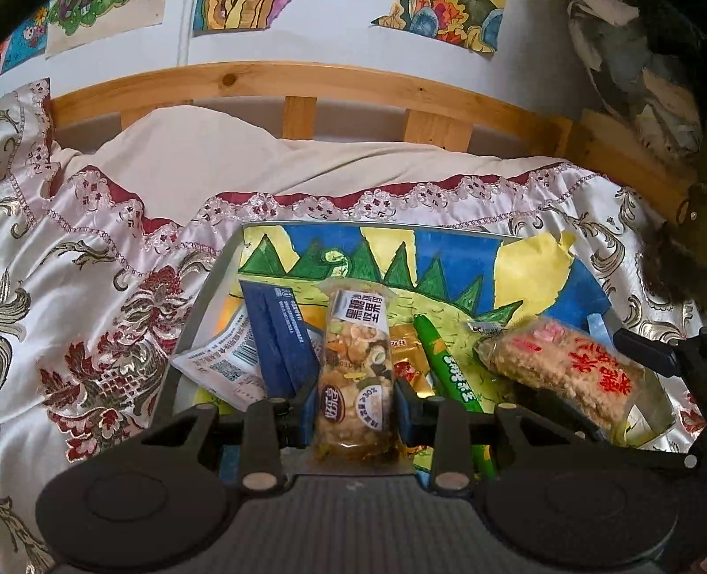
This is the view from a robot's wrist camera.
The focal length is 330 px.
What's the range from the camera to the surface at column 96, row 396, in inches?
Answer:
6.2 in
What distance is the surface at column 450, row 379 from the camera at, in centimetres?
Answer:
20.1 cm
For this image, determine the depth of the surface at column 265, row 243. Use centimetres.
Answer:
31.1 cm
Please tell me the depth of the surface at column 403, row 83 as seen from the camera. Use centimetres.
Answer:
40.5 cm
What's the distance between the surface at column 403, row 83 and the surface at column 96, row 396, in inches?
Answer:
20.6 in
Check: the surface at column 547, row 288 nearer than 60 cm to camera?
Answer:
yes
